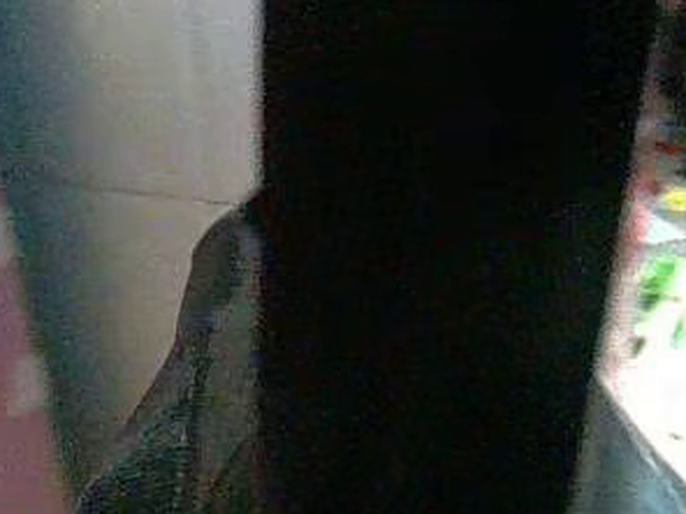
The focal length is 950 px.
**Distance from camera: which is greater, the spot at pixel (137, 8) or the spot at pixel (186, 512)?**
the spot at pixel (137, 8)

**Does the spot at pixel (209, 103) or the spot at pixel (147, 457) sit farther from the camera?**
the spot at pixel (209, 103)

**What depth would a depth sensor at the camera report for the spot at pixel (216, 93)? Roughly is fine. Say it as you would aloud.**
sixty-one centimetres

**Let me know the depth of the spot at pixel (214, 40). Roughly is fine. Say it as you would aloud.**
fifty-nine centimetres

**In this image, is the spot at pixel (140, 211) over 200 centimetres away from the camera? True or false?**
false

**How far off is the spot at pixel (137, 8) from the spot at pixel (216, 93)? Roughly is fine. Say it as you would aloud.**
eight centimetres

